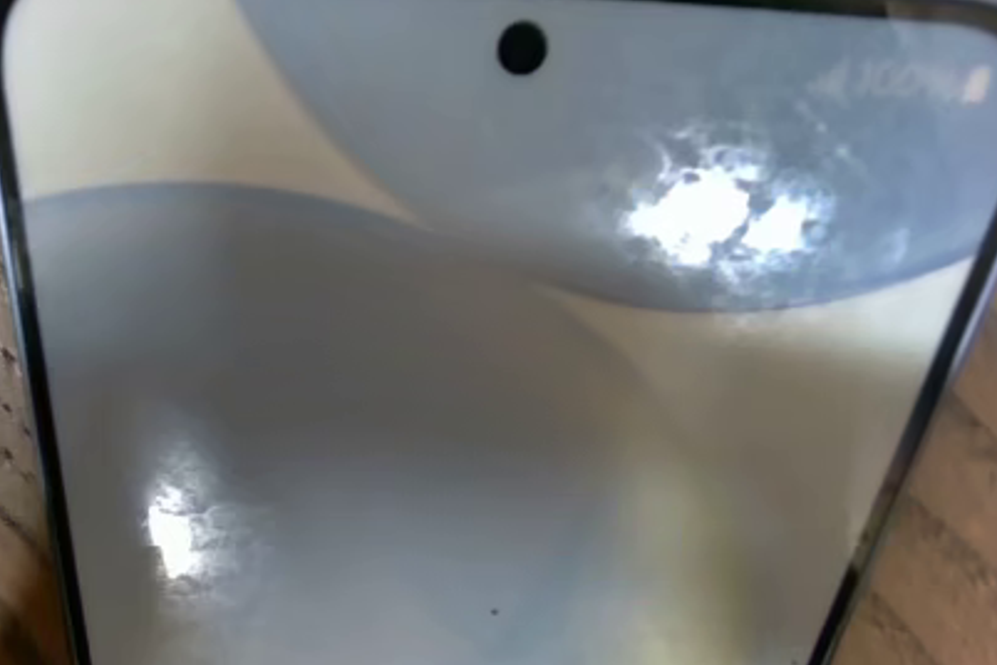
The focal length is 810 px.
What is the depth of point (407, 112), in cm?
6.2
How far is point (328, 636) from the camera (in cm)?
8.7
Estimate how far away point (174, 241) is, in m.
0.068
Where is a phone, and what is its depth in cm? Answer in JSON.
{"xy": [502, 271], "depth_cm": 6.8}
